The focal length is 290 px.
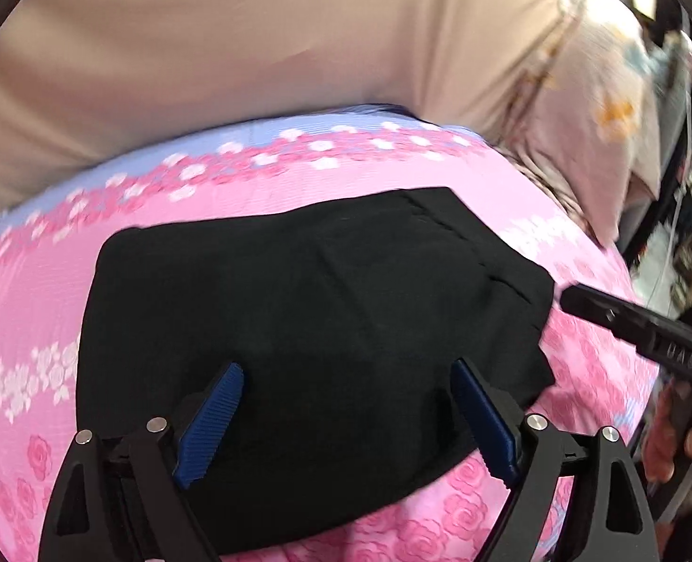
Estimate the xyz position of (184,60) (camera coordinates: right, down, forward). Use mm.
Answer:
(-226, -311, 276)

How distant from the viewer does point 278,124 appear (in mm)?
457

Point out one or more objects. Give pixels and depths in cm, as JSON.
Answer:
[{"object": "folded black pants", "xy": [309, 346], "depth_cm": 12.3}, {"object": "pink rose-print bed", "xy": [441, 511], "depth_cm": 13.3}]

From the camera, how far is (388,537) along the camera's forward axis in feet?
0.401

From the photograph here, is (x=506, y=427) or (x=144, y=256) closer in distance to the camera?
(x=506, y=427)

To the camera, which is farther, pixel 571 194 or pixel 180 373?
pixel 571 194

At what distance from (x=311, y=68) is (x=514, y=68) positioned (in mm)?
457

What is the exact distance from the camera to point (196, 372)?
0.386ft

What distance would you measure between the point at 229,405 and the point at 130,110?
47.7cm

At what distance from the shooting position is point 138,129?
0.347 metres

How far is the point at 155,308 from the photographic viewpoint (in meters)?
0.142

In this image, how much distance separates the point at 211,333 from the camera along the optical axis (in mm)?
129

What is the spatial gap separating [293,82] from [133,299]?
0.432 metres

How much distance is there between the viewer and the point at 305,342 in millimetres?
124

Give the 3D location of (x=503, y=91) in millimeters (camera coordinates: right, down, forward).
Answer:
(361, -439, 498)

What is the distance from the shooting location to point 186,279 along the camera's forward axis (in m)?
0.152

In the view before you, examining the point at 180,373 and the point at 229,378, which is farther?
the point at 180,373

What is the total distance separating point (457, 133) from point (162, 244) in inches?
23.64
